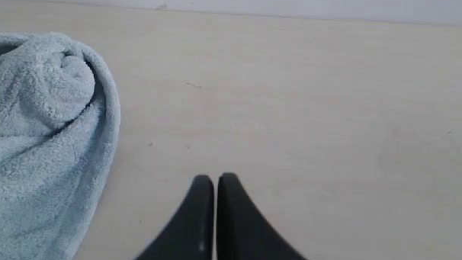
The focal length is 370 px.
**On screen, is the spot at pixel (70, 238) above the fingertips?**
No.

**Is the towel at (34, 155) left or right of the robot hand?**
Left.

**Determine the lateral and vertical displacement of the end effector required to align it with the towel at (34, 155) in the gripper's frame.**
Left by 0.154 m; down by 0.086 m.

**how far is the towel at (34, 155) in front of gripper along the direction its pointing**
0.189 m.

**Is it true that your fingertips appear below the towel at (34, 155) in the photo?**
Yes.

